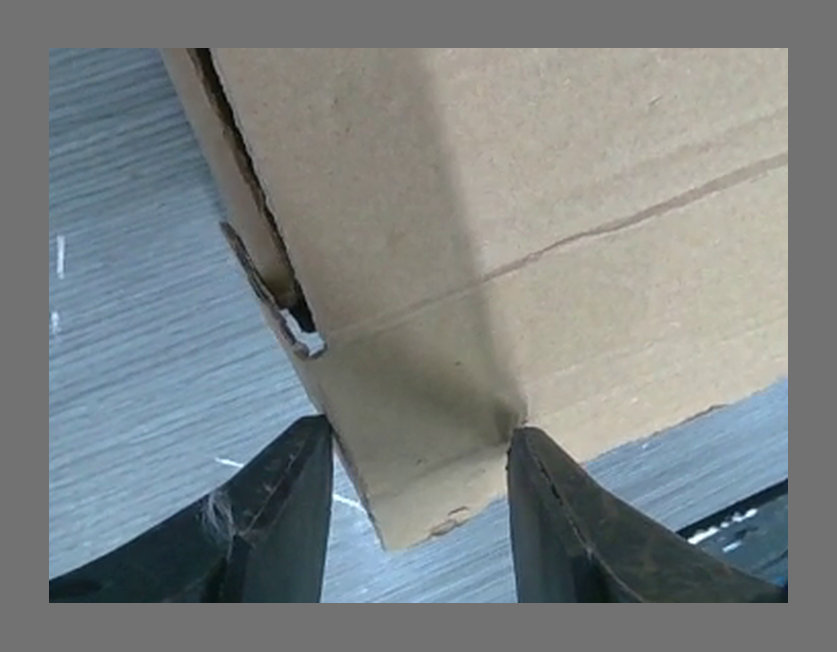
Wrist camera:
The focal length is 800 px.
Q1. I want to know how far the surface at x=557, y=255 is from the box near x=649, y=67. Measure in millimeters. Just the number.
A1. 31

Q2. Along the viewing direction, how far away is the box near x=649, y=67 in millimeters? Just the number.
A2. 117

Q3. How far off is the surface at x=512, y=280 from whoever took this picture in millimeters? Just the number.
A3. 127

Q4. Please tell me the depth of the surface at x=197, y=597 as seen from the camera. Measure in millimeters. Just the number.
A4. 67

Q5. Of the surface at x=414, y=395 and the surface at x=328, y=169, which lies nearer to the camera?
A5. surface at x=328, y=169

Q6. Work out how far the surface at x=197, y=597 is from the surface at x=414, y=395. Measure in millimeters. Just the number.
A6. 69

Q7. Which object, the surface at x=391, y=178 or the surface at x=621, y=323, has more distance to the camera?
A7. surface at x=621, y=323

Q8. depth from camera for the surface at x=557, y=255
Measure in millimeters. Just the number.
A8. 127

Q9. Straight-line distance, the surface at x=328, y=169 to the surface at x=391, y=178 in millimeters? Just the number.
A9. 9

